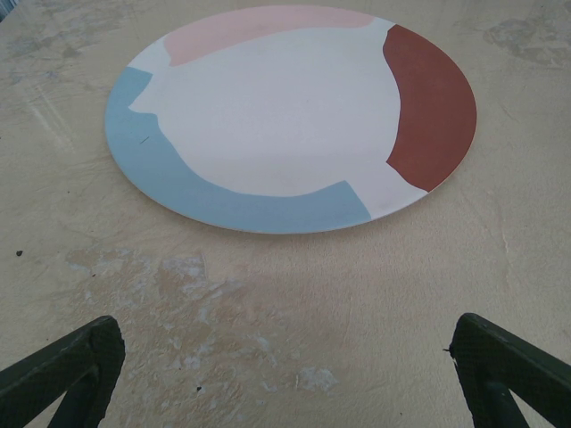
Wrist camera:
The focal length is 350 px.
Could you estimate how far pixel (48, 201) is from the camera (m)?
0.201 m
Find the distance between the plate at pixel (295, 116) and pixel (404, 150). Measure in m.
0.074 m
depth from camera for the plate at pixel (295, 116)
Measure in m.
0.233 m
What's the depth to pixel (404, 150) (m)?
0.209 m
